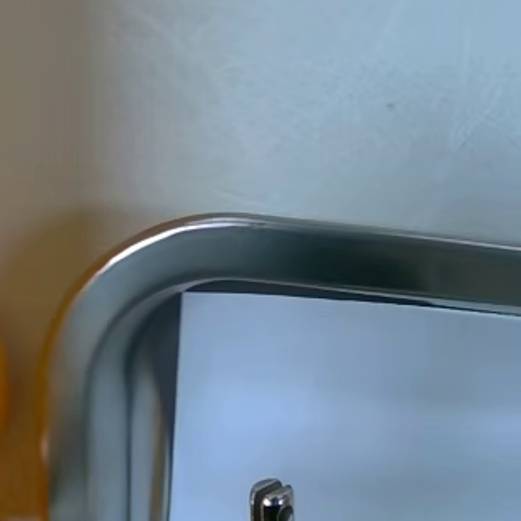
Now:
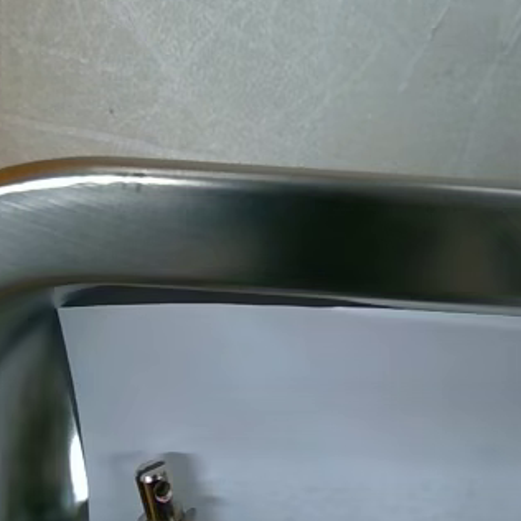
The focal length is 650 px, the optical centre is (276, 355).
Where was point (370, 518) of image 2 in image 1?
[360, 440]
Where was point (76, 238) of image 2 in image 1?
[222, 255]
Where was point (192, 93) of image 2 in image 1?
[267, 168]
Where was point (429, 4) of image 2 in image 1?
[409, 125]
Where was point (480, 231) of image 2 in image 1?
[433, 260]
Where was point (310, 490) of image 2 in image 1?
[323, 420]
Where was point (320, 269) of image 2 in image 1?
[349, 276]
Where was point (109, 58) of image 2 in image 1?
[219, 146]
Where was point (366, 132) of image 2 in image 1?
[369, 196]
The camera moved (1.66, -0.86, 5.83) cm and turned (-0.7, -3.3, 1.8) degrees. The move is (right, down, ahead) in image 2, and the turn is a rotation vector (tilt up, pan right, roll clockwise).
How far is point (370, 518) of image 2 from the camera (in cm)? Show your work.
Same point in image 1: (360, 440)
Lens distortion: small
Without the rotation = (360, 440) rotated by (0.7, 3.3, -1.8) degrees = (401, 429)
Shift in y = 429 - 518 = -89 px
Pixels from centre = 429 - 355 = 74 px
Depth = (focal length * move down - pixels from centre * move ahead) / shift = (650 * (-0.86) - 74 * 5.83) / (-89) = (-559 - 431.42) / (-89) = -990.42 / (-89) = 11.1 cm
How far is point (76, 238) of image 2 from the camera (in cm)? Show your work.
Same point in image 1: (222, 255)
Lens distortion: small
Without the rotation = (222, 255) rotated by (0.7, 3.3, -1.8) degrees = (256, 248)
Shift in x = 256 - 76 = 180 px
Pixels from centre = 256 - 276 = -20 px
Depth = (focal length * move right - pixels from centre * move ahead) / shift = (650 * 1.66 - (-20) * 5.83) / 180 = (1079 - (-116.6)) / 180 = 1195.6 / 180 = 6.6 cm
